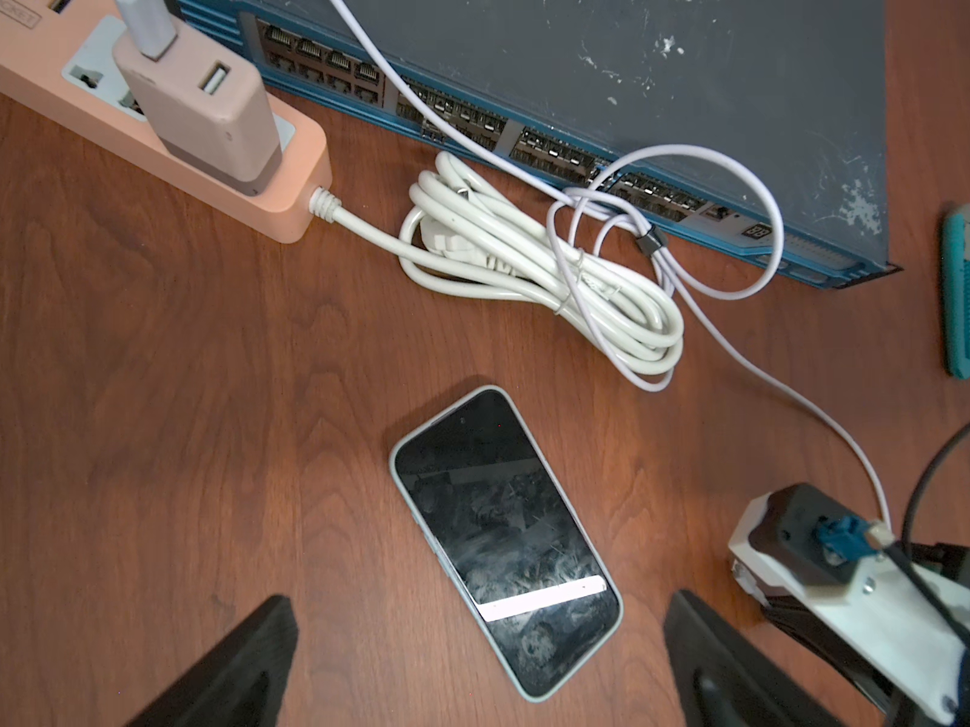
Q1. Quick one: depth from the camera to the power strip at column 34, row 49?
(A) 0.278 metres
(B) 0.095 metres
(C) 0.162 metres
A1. C

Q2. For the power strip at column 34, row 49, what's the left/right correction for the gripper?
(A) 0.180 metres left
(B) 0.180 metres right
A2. A

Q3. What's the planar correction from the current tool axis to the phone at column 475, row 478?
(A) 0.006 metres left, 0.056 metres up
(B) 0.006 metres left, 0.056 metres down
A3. B

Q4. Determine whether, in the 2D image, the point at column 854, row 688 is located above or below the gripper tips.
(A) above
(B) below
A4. B

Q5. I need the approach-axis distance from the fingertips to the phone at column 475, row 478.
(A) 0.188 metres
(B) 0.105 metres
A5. B

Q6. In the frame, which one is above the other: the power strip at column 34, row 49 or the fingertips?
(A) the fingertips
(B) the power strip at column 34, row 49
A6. B

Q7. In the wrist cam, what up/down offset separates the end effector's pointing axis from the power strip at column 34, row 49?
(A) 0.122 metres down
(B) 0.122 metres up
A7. B

